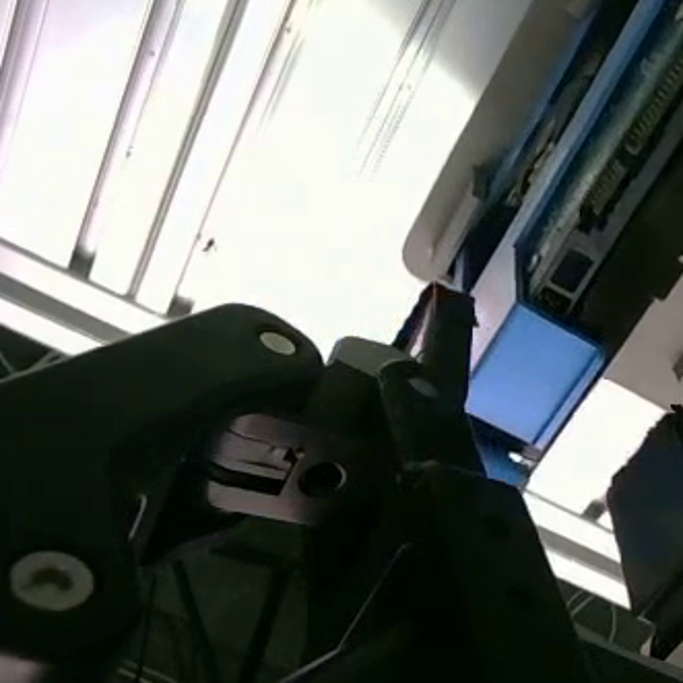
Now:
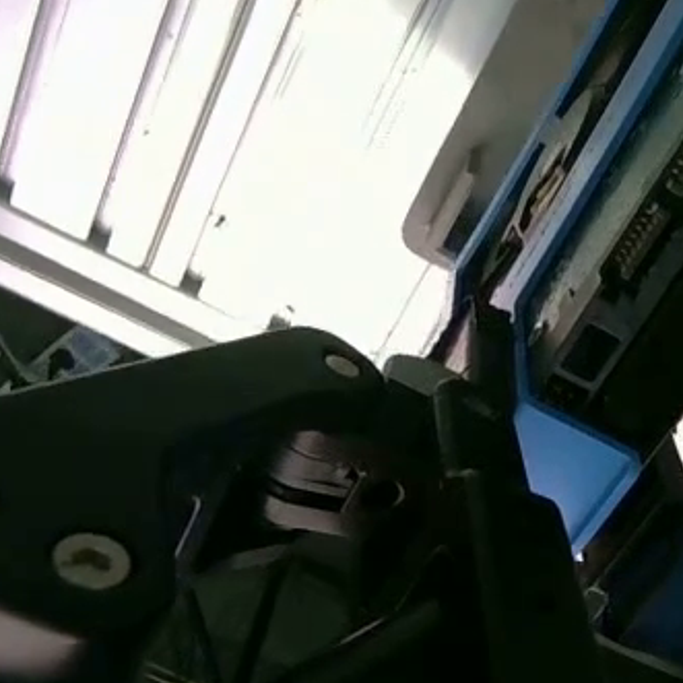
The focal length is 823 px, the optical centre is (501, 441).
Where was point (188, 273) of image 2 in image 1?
[176, 299]
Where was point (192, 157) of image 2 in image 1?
[178, 181]
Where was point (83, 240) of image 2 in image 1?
[64, 267]
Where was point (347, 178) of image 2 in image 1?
[342, 201]
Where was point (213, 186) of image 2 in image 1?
[201, 208]
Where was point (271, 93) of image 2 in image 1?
[260, 113]
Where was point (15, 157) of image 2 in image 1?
out of view
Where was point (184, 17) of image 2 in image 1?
[167, 33]
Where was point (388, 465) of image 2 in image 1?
moved
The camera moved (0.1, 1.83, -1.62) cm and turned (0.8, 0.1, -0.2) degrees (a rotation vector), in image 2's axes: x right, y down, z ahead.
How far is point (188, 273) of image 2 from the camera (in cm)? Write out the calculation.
Same point in image 1: (176, 299)
Lens distortion: small
Corrected for the turn = (176, 299) rotated by (-0.8, -0.1, 0.2) degrees = (176, 310)
Parallax in y = 310 - 273 = 37 px
Pixels from centre = 310 - 441 = -131 px
Depth = (focal length · move down - pixels from centre · move ahead) / parallax = (823 · 1.83 - (-131) · (-1.62)) / 37 = (1506.09 - 212.22) / 37 = 1293.87 / 37 = 35.0 cm
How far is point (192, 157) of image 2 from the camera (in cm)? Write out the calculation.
Same point in image 1: (178, 181)
Lens distortion: small
Corrected for the turn = (178, 181) rotated by (-0.8, -0.1, 0.2) degrees = (179, 192)
Parallax in y = 192 - 157 = 35 px
Pixels from centre = 192 - 441 = -249 px
Depth = (focal length · move down - pixels from centre · move ahead) / parallax = (823 · 1.83 - (-249) · (-1.62)) / 35 = (1506.09 - 403.38) / 35 = 1102.71 / 35 = 31.5 cm
